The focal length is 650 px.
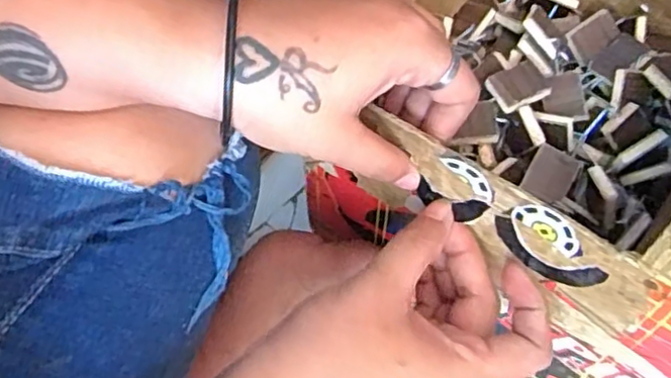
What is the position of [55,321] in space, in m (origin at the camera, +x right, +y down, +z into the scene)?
(-0.103, 0.049, 0.240)

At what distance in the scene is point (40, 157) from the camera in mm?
236

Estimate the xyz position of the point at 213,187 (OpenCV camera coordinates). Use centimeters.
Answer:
(-5.0, -0.1, 26.7)

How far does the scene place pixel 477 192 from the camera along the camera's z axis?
0.27 meters

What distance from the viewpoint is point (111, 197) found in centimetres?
24.5

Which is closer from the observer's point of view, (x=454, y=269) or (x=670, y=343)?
(x=670, y=343)

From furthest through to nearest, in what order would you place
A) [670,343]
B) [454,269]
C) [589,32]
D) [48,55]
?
[589,32], [454,269], [670,343], [48,55]

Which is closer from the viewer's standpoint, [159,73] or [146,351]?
[159,73]

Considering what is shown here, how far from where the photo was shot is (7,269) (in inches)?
9.60

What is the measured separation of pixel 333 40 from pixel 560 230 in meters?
0.11

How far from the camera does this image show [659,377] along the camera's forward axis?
0.28 m

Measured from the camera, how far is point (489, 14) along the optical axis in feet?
1.19

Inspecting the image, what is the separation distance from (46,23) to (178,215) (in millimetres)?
83

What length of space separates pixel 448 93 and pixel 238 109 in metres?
0.08

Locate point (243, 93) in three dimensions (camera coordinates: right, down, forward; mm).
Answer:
(-32, -33, 227)

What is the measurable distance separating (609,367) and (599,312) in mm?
40

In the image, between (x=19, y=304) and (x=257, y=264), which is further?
(x=257, y=264)

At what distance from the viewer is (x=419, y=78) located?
0.814 ft

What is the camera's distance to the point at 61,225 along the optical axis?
9.48 inches

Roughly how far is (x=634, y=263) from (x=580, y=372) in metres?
0.10

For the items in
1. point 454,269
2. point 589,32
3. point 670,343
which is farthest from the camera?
point 589,32

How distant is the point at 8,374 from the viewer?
23.7cm

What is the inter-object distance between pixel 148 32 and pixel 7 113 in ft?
0.22
